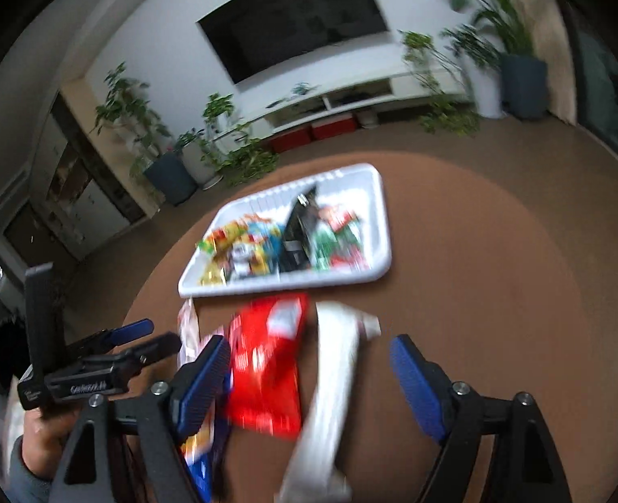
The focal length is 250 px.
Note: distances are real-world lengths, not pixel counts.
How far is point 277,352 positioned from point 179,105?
2.46 meters

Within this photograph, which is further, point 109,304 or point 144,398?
point 109,304

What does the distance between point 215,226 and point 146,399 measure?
0.36 metres

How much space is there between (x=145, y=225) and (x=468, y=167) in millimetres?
3103

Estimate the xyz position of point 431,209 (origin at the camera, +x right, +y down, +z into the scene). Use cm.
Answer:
(14.8, -5.3, 27.4)

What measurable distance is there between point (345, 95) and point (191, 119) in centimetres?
138.4

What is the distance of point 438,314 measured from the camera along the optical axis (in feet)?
0.62

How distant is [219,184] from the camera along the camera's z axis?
2.11 meters

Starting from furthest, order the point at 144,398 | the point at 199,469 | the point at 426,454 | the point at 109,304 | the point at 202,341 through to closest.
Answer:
1. the point at 109,304
2. the point at 202,341
3. the point at 199,469
4. the point at 426,454
5. the point at 144,398

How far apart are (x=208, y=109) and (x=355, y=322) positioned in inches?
84.73

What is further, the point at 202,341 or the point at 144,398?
the point at 202,341

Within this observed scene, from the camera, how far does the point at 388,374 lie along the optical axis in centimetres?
17.2

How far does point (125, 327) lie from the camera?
8.83 inches

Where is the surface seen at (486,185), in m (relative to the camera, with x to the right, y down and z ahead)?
(0.236, -0.093, 0.263)

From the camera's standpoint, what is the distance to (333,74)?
62.93 inches

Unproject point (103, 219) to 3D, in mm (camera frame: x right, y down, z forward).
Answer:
(-2915, -524, 2630)

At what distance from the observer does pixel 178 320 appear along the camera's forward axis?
0.32m

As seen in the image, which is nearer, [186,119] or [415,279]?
[415,279]

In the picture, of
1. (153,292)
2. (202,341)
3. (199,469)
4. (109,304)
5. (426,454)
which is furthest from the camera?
(109,304)

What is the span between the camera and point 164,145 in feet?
6.65

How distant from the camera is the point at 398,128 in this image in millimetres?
1543

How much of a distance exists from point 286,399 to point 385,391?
7.7cm

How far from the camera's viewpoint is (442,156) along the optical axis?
115.2cm
